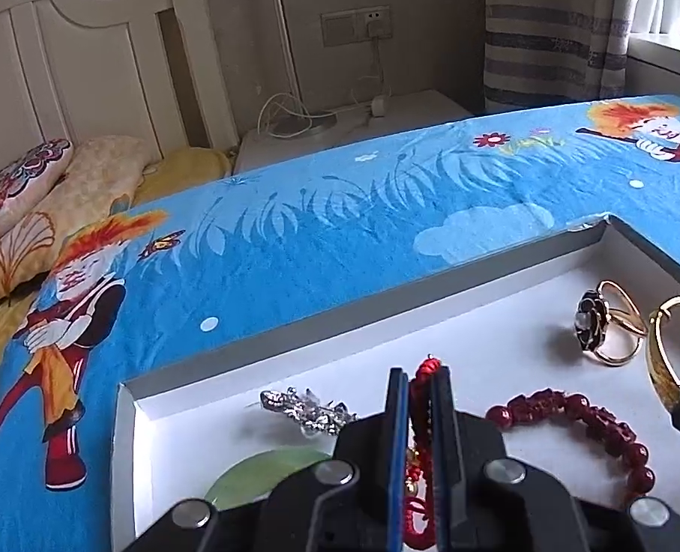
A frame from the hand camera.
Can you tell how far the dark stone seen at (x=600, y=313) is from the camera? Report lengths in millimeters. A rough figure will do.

Roughly 190 mm

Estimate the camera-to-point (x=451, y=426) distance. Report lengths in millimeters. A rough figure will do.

Roughly 91 mm

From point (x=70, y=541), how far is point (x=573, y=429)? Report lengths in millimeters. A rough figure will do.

Roughly 252 mm

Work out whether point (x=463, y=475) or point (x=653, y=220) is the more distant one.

Point (x=653, y=220)

